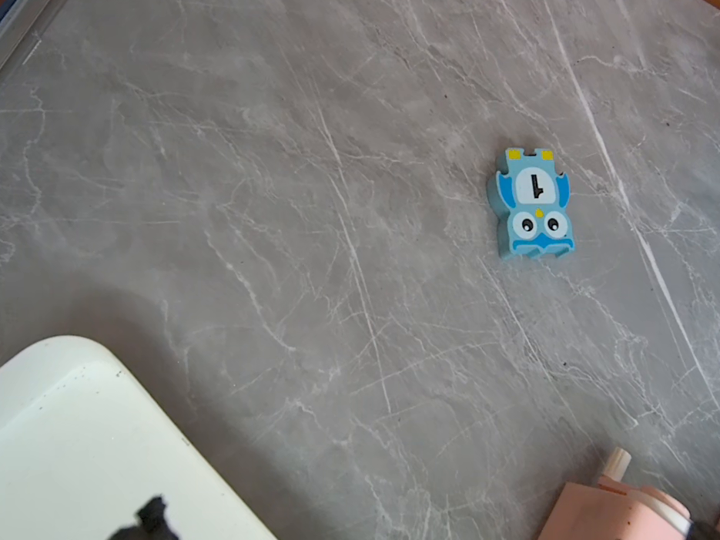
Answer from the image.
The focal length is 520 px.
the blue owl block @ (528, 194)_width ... 5.4 cm
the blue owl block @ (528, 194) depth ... 34.7 cm
